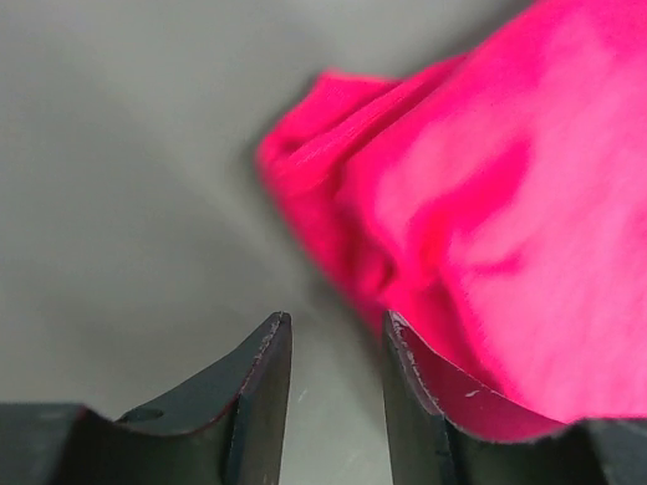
Prompt: distance the spot at pixel <611, 126> and the spot at pixel <563, 327>
[A] 144 mm
[B] 78 mm
[C] 42 mm
[D] 268 mm
Response: B

Prompt: distance the spot at pixel <5, 253> and the spot at pixel <112, 407>
[A] 54 mm
[B] 26 mm
Response: A

Prompt: distance the spot at pixel <413, 296> and the spot at pixel <465, 122>
[A] 107 mm
[B] 31 mm
[C] 198 mm
[D] 57 mm
Response: D

Prompt: How far is the spot at pixel <413, 296> from where the picture was taken?
[A] 617 mm
[B] 73 mm
[C] 148 mm
[D] 302 mm
Response: C

